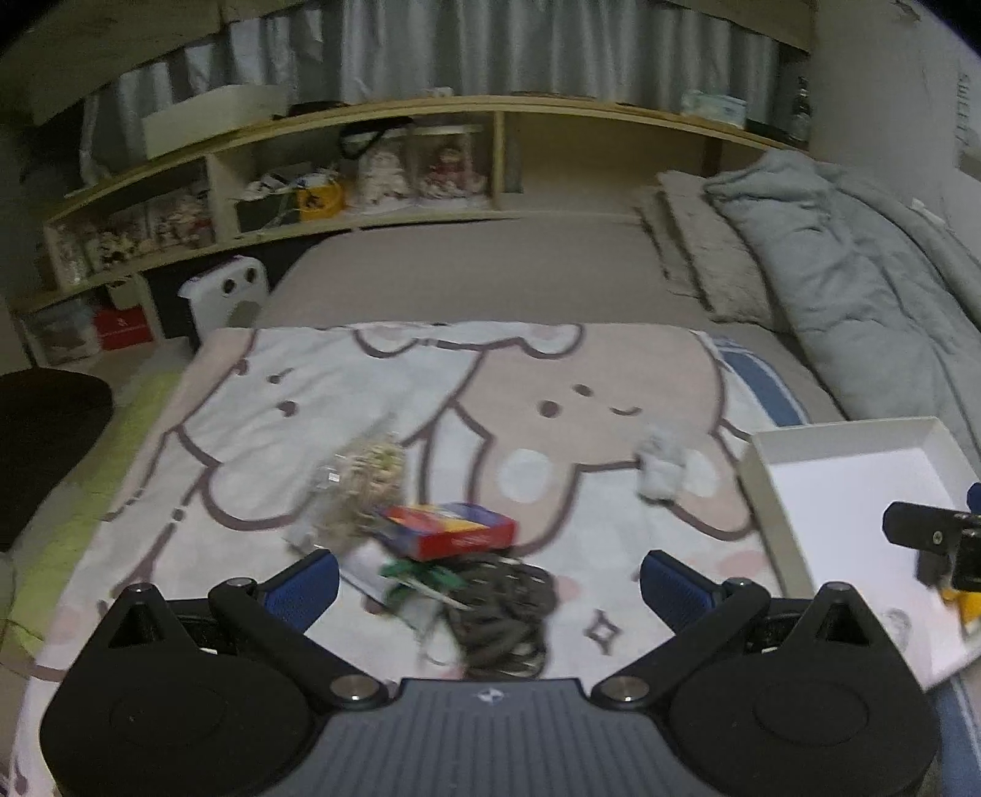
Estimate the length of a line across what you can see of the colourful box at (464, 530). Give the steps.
True size ≈ 9.8 cm
Edge pixels: (379, 535), (515, 528)
Apparent size = √((515 − 379)² + (535 − 528)²) = 136 px
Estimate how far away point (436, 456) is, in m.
0.423
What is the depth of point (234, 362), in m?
0.511
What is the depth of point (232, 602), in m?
0.081
